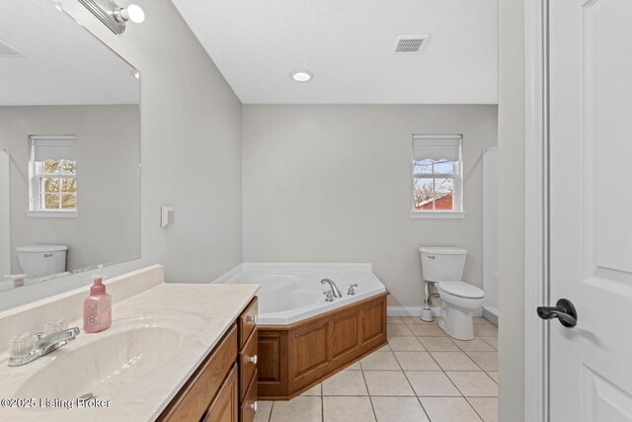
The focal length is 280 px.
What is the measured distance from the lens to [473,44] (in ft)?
6.98

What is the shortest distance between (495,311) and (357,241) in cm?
174

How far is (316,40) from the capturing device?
6.75 ft

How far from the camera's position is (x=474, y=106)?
3.28 m

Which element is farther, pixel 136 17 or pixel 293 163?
pixel 293 163

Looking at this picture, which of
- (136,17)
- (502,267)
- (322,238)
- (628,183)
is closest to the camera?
(628,183)

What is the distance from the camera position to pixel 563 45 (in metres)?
0.83

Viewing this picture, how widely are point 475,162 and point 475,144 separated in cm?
21

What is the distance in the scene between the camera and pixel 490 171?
3.26m

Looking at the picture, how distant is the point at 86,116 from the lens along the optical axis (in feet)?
3.52

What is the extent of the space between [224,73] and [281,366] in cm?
250

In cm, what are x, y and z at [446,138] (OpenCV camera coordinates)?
(159, -88, 335)

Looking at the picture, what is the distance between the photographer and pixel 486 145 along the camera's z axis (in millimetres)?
3281

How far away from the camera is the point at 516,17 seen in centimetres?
99

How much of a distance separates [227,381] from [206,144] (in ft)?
5.87

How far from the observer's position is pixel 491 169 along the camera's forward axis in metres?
3.26

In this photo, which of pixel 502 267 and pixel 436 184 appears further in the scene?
pixel 436 184

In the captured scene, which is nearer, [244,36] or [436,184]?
[244,36]

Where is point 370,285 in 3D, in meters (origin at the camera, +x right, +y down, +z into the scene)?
(0.57, 0.77, 2.86)

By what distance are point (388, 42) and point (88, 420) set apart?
2.48 metres

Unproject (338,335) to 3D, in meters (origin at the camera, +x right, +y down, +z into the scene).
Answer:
(0.18, 0.99, 2.20)

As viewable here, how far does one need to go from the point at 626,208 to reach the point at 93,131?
5.66 feet

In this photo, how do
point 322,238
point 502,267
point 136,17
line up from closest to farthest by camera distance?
point 502,267, point 136,17, point 322,238
